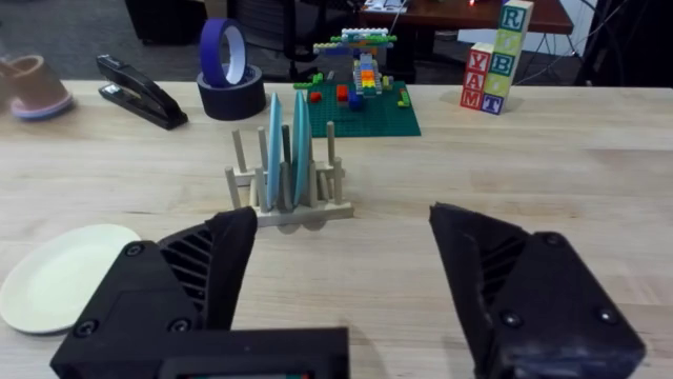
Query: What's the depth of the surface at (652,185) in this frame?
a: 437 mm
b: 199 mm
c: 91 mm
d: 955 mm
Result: a
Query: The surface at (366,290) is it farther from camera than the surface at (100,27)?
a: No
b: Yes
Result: a
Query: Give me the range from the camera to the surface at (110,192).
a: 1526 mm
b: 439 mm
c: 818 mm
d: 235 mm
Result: b
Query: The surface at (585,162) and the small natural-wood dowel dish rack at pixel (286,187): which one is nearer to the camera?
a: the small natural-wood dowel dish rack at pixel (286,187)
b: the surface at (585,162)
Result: a
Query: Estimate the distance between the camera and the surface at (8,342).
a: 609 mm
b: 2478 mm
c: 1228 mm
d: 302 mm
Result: d
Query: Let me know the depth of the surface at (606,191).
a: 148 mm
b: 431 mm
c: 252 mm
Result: b
